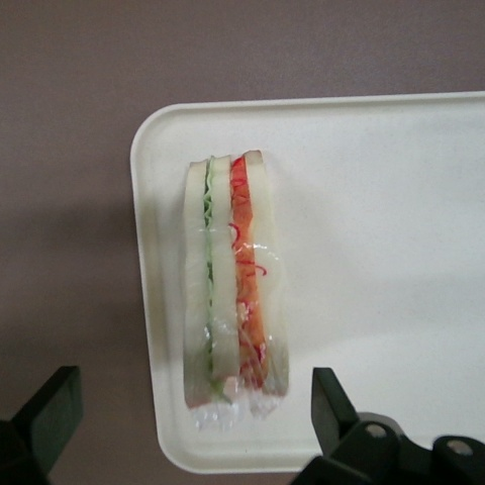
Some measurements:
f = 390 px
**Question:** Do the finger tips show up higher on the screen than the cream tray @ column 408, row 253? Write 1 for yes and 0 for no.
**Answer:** 0

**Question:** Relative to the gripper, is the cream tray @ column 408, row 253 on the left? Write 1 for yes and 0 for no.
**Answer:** 0

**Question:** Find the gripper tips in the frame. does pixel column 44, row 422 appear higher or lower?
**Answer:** lower

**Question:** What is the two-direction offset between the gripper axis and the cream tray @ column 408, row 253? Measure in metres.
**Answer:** 0.135 to the right and 0.031 up

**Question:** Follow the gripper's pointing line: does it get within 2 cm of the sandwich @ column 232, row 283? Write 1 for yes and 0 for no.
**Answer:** 0

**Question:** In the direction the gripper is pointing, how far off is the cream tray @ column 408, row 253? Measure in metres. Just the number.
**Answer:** 0.108

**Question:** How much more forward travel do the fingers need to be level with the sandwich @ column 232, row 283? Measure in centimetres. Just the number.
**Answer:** 3.9

